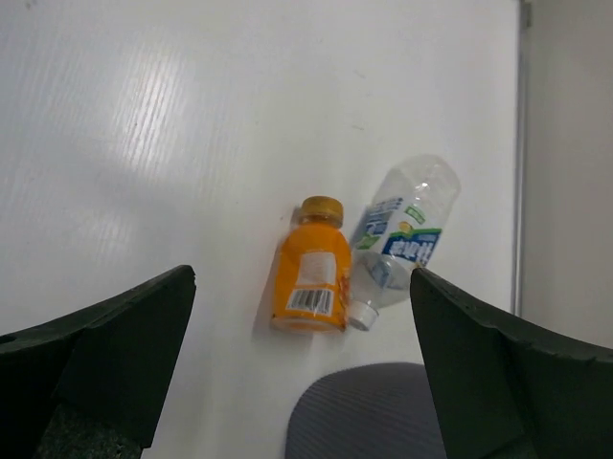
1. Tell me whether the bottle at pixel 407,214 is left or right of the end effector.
Right.
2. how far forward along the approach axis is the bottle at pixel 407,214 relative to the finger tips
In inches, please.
6.2 in.
